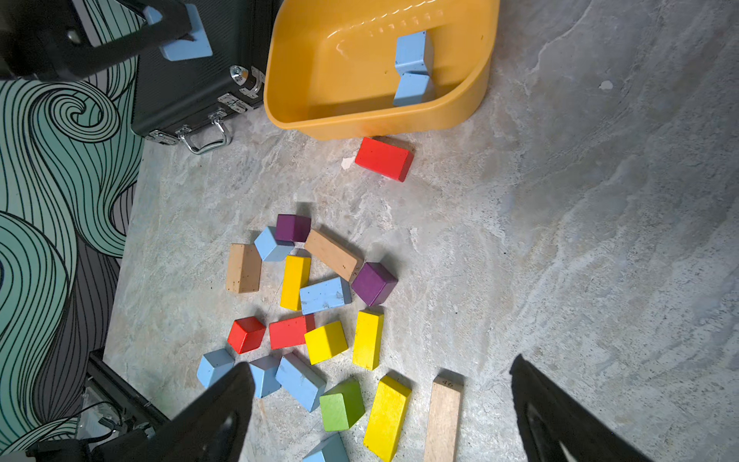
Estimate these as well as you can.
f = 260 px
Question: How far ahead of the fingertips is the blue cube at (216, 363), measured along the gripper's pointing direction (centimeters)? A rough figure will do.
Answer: about 17 centimeters

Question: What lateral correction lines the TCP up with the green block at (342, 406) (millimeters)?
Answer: 33 millimeters to the left

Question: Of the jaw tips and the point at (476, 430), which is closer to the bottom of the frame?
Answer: the point at (476, 430)

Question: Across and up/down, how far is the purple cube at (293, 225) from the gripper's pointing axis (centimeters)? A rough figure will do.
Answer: 10 centimeters to the left; 5 centimeters down

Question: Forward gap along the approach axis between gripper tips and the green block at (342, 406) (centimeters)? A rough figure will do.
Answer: about 9 centimeters

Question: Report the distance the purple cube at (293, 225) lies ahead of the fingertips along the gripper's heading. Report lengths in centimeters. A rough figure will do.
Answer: about 21 centimeters

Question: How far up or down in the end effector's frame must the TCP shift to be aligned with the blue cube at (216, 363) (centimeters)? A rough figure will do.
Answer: 21 centimeters down

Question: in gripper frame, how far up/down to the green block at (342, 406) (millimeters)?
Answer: 167 millimeters down

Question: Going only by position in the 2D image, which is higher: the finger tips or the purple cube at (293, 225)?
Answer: the purple cube at (293, 225)

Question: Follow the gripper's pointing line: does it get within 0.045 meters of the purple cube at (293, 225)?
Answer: nope

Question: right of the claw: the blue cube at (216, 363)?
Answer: nope

